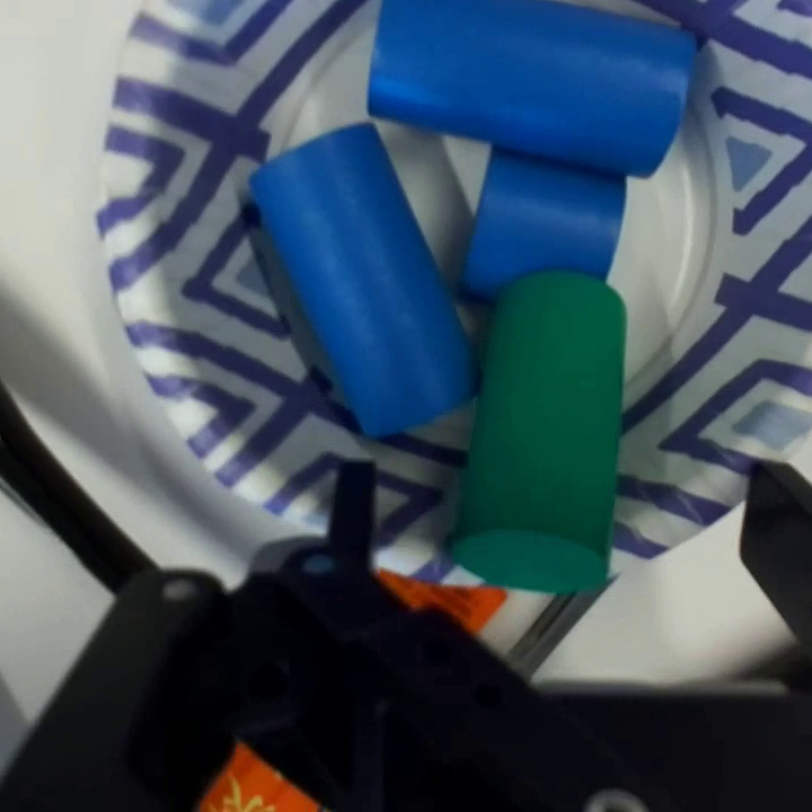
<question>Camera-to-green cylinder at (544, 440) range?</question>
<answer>0.153 meters.</answer>
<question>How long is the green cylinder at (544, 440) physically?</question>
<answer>0.063 meters.</answer>
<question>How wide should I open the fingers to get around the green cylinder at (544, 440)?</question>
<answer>0.028 meters.</answer>
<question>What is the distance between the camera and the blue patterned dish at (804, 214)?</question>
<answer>0.164 meters.</answer>
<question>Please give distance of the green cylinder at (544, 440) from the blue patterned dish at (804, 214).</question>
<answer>0.070 meters.</answer>
